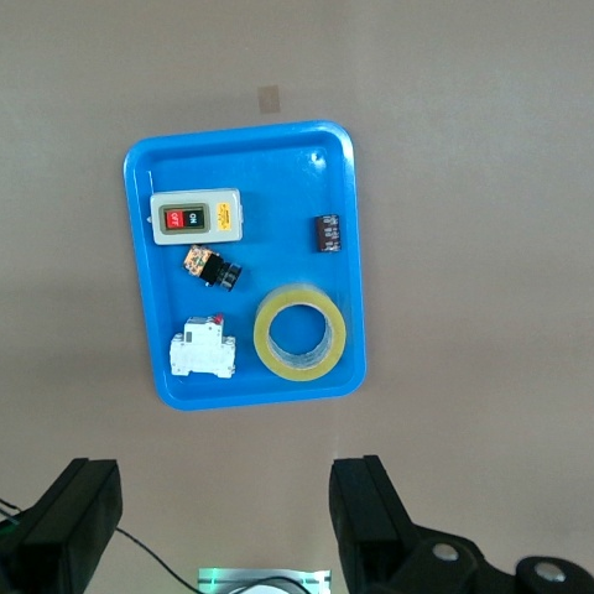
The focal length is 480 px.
- When sorting by increasing size, is it an error if the tape comes later than the blue tray at x=292, y=170?
[A] no
[B] yes
- B
- If someone claimed the blue tray at x=292, y=170 is larger than the tape, would they be in error?
[A] no
[B] yes
- A
